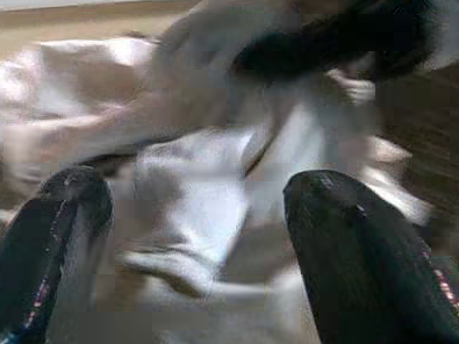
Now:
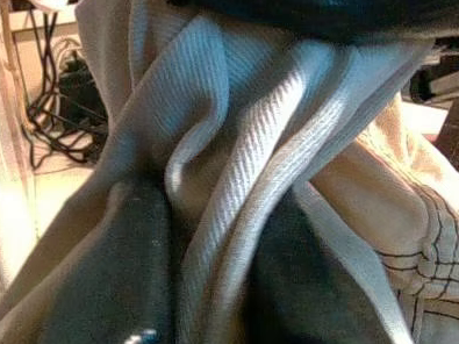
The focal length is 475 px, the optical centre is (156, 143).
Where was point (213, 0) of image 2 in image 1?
moved
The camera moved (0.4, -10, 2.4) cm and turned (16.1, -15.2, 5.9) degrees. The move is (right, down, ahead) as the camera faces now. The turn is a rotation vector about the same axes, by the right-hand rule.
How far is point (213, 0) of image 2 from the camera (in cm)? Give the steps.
Same point in image 1: it moved, so can't triangulate
Depth by eye ~ 7.3 cm
